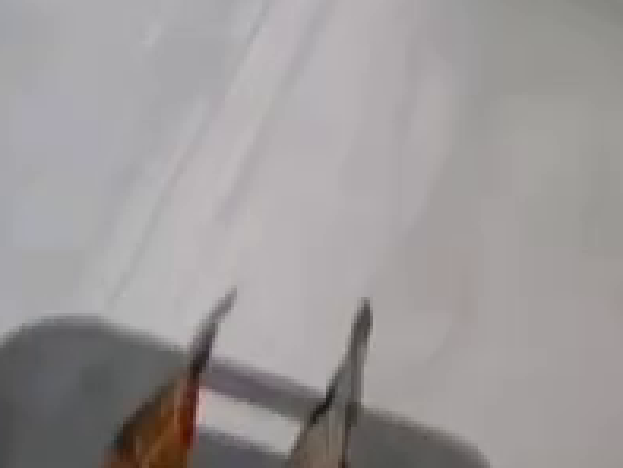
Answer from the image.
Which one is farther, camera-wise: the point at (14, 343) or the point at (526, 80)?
point at (526, 80)
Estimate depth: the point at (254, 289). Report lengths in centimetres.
40
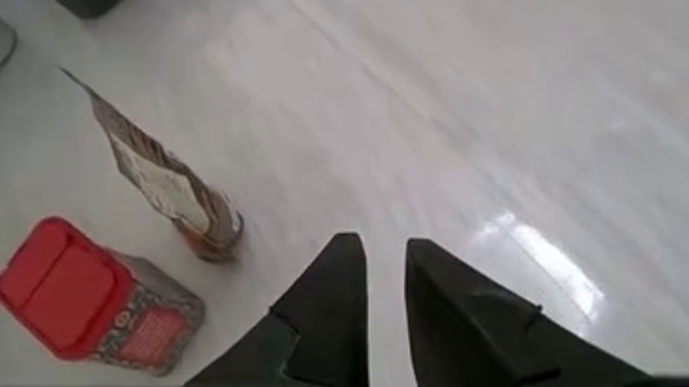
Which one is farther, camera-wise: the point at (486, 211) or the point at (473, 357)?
point at (486, 211)
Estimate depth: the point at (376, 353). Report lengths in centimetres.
31
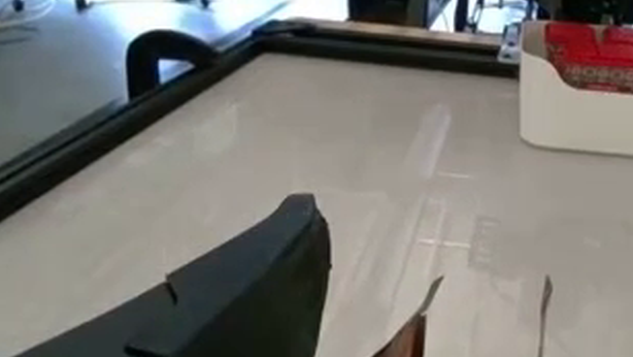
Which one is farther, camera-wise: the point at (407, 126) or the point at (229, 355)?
point at (407, 126)
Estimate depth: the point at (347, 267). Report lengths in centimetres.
35
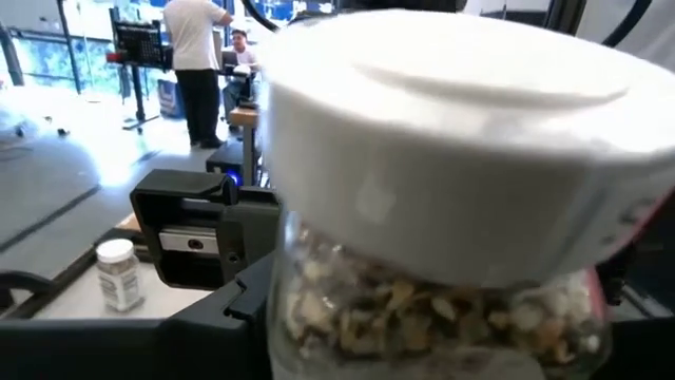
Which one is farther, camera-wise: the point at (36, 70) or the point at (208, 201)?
point at (36, 70)
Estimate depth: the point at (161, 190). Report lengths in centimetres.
13
